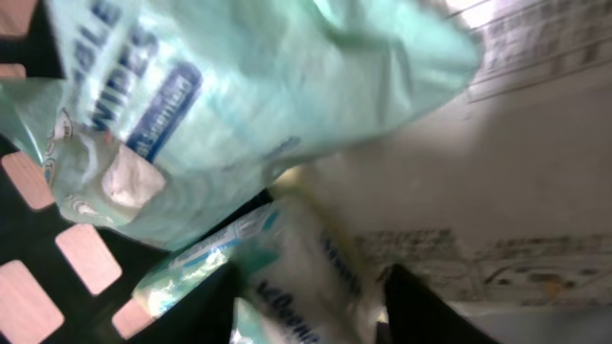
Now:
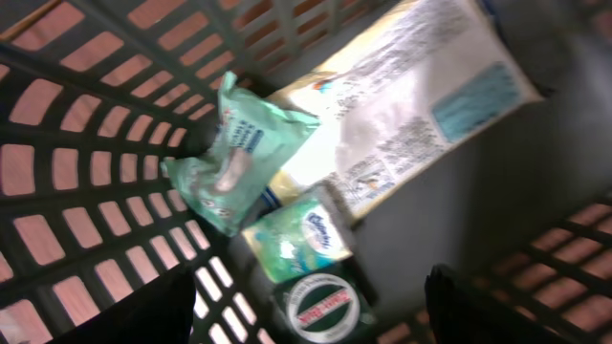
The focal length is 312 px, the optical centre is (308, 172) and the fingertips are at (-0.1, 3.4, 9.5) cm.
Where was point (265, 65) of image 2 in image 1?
out of view
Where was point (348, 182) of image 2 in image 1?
[478, 260]
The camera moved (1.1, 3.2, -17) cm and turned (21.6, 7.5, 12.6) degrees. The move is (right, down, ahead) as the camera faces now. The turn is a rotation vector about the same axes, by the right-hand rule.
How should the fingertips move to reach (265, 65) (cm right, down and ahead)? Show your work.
In image 1: out of view, so can't triangulate
Depth by eye ~ 23.8 cm
Right of the camera = (x - centre x) * depth / focal length = (265 - 308) * 23.8 / 312 = -3.3 cm
Down from the camera = (y - centre y) * depth / focal length = (65 - 172) * 23.8 / 312 = -8.2 cm
Offset = (right, down, depth) - fingertips = (-3.3, -8.2, 23.8) - (-0.1, 3.4, 9.5) = (-3.2, -11.6, 14.3) cm
Would closing now pinch that exact spot? no
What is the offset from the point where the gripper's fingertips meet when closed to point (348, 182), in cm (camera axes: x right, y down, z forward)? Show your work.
In image 1: (478, 260)
Lens distortion: small
With the camera's turn undone = (478, 260) rotated by (-21.6, -7.5, -12.6) degrees = (482, 353)
Shift in y = 353 - 182 = 171 px
Pixels from centre = 353 - 172 = 181 px
Depth = (focal length * move down - pixels from centre * move ahead) / shift = (312 * 3.2 - 181 * (-17)) / 171 = (998.4 - (-3077)) / 171 = 4075.4 / 171 = 23.8 cm
Right of the camera = (x - centre x) * depth / focal length = (348 - 308) * 23.8 / 312 = 3.1 cm
Down from the camera = (y - centre y) * depth / focal length = (182 - 172) * 23.8 / 312 = 0.8 cm
Offset = (right, down, depth) - fingertips = (3.1, 0.8, 23.8) - (-0.1, 3.4, 9.5) = (3.2, -2.6, 14.3) cm
Would closing now pinch that exact spot? no
